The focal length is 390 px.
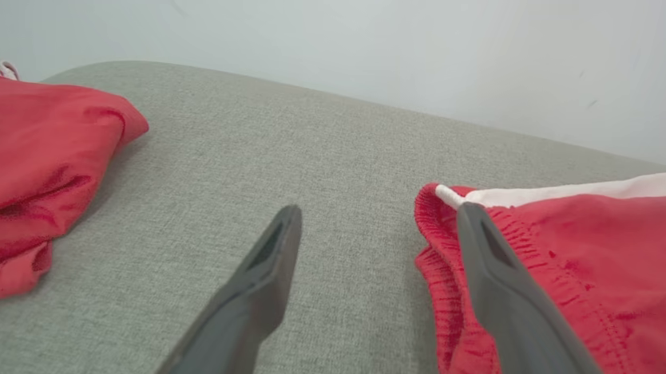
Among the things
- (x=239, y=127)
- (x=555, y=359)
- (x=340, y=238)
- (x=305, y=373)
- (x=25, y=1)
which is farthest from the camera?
(x=25, y=1)

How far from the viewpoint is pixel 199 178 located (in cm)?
25.3

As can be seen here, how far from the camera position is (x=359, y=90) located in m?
0.566

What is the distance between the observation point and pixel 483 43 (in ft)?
1.643

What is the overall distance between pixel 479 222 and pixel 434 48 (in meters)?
0.476

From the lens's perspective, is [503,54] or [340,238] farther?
[503,54]

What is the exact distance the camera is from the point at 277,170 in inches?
10.45

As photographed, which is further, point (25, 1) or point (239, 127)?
point (25, 1)

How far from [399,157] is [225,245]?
149 millimetres

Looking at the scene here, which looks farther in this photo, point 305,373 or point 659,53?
point 659,53

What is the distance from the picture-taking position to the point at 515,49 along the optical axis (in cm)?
49.6

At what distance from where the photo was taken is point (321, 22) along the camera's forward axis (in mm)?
531

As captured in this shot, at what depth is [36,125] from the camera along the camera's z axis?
233 millimetres

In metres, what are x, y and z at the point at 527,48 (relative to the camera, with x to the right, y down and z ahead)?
(0.257, -0.184, 0.492)

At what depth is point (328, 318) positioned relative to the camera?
0.581ft

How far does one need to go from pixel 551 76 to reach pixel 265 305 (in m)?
0.551

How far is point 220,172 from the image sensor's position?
260mm

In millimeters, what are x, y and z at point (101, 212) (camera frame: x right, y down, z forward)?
(-126, 14, 222)

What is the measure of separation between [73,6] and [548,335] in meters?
0.719

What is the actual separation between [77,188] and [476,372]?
209mm

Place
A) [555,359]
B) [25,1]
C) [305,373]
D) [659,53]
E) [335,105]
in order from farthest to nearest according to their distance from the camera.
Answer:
[25,1] → [659,53] → [335,105] → [305,373] → [555,359]

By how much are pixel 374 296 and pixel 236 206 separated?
98 millimetres

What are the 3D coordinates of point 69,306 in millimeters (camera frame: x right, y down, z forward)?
(-114, 52, 175)
